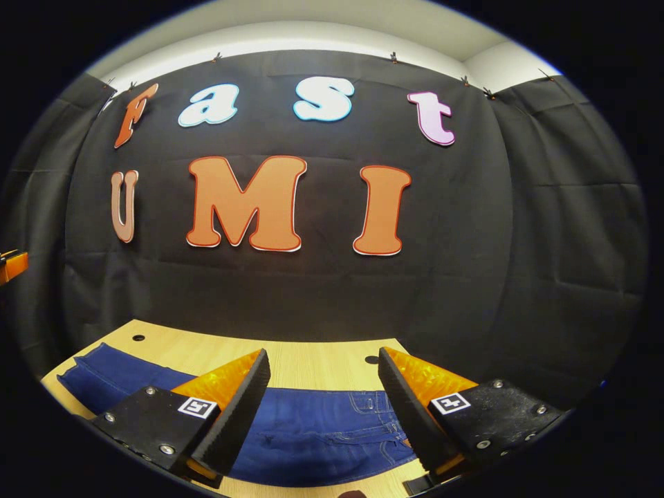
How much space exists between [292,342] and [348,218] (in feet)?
1.739

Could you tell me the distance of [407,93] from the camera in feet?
2.188

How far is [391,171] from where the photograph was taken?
0.688 m

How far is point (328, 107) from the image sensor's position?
0.642 meters

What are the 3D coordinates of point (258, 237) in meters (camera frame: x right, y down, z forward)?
(-0.226, -0.041, 0.660)

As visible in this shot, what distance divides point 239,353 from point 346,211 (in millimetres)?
628

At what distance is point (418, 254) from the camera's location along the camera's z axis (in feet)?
2.429

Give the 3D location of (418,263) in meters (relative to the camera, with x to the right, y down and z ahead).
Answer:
(0.306, 0.055, 0.745)

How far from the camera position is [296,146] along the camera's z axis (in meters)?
0.642

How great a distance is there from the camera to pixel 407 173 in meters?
0.699

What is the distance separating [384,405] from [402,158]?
0.841 meters

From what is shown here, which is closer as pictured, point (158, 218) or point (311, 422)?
point (311, 422)

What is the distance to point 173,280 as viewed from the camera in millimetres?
640

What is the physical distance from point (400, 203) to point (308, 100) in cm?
53.0

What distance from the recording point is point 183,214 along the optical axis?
0.617 m

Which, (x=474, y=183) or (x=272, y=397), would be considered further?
(x=474, y=183)

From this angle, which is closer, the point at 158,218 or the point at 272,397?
the point at 272,397

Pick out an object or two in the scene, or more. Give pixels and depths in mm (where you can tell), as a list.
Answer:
- jeans (317,436)
- wooden table (308,366): 587 mm
